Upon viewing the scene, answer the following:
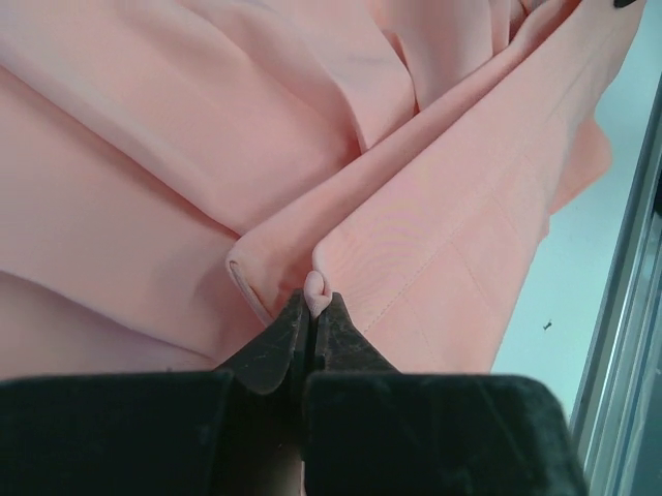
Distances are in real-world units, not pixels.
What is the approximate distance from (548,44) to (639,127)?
0.946 feet

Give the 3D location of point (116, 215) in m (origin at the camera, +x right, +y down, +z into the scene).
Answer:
(-0.102, -0.018, 0.188)

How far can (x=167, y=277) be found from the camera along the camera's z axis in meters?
0.20

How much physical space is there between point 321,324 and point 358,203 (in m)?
0.10

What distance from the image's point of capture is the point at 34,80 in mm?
169

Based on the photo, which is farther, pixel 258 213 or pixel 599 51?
pixel 599 51

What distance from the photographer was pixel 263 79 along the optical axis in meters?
0.22

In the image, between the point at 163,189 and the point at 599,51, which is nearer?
the point at 163,189

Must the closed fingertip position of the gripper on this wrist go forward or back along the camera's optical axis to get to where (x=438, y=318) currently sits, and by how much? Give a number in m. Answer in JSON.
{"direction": "forward", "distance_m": 0.045}

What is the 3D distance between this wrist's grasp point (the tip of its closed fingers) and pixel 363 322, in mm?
27

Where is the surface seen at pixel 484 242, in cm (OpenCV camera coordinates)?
(8.1, -0.6, 21.7)

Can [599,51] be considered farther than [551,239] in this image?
No

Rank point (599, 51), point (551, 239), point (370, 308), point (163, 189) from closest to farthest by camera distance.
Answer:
1. point (370, 308)
2. point (163, 189)
3. point (599, 51)
4. point (551, 239)

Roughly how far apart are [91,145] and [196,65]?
0.06 m

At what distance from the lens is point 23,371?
169mm

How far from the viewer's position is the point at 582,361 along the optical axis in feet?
1.24

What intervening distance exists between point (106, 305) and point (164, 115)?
9.5cm

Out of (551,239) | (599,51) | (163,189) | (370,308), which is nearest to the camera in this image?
(370,308)

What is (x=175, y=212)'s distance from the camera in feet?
0.66

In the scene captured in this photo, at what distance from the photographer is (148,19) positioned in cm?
19.0

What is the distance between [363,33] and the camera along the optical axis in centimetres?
24.0

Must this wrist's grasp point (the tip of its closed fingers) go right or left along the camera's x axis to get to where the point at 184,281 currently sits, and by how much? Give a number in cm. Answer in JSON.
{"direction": "left", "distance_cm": 6.9}

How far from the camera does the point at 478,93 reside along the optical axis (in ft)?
0.77

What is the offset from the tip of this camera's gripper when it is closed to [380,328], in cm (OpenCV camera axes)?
(2.5, 1.5, 2.2)

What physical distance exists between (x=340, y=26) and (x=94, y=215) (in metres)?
0.17

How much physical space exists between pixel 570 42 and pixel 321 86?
0.537 feet

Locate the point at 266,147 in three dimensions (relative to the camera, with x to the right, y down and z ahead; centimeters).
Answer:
(-3.7, -5.8, 22.2)
